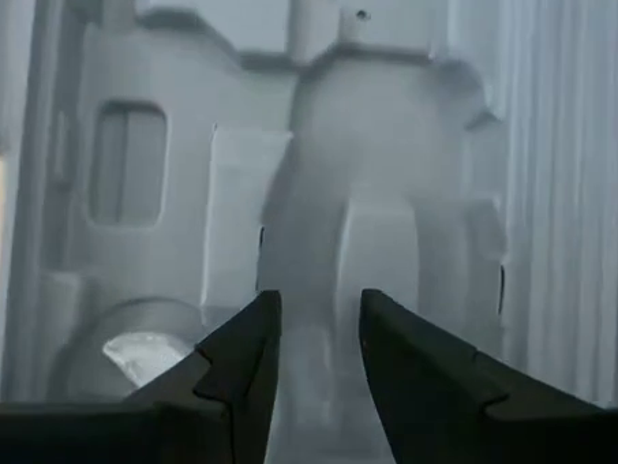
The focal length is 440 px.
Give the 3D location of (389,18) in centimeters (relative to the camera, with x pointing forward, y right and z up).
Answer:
(12.4, 2.2, 5.9)

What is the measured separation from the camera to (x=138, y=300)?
0.375 ft

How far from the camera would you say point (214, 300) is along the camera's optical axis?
0.113m

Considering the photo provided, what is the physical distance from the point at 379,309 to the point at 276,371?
0.026m

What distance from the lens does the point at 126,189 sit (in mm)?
117

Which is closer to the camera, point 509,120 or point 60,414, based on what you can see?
point 60,414

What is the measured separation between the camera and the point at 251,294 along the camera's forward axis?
0.114 m

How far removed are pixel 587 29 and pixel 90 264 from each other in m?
0.147

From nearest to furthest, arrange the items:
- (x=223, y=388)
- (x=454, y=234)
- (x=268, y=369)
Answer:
(x=223, y=388), (x=268, y=369), (x=454, y=234)

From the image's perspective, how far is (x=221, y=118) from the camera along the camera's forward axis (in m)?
0.119

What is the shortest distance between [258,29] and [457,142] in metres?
0.063

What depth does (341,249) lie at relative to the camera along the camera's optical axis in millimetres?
121

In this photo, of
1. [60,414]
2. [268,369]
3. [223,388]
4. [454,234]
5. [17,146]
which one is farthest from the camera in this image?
[454,234]

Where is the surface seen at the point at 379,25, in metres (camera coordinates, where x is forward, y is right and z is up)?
(0.123, 0.019, 0.057)

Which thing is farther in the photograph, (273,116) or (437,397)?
(273,116)

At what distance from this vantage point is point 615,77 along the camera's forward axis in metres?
0.122

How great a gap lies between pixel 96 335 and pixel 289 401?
0.054 metres

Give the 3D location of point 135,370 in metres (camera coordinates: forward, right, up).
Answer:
(0.109, -0.044, -0.035)

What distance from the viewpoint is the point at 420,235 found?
4.93 inches

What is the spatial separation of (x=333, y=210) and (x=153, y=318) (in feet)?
0.185

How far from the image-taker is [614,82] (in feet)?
0.399
